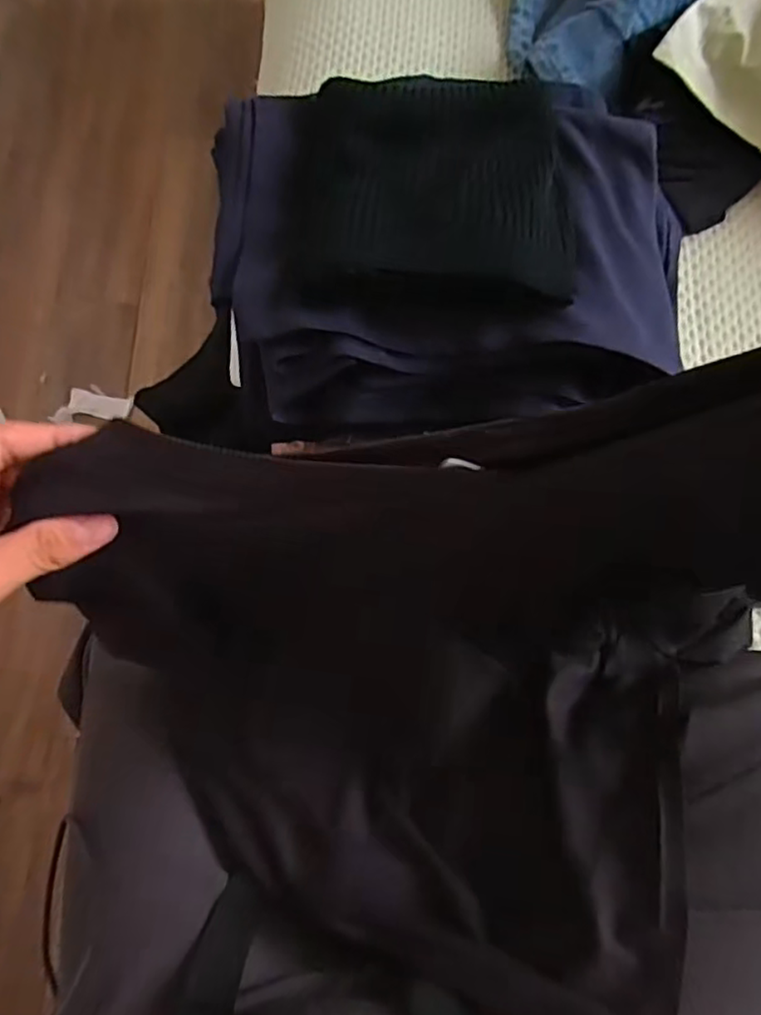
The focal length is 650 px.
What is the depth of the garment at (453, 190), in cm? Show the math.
Opposite edges: (303, 190), (565, 190)
Actual size: about 16.7 cm
Size in pixels = 565 - 303 = 262 px
Depth = focal length * actual size / size in pixels = 650 * 16.7 / 262 = 41.4 cm
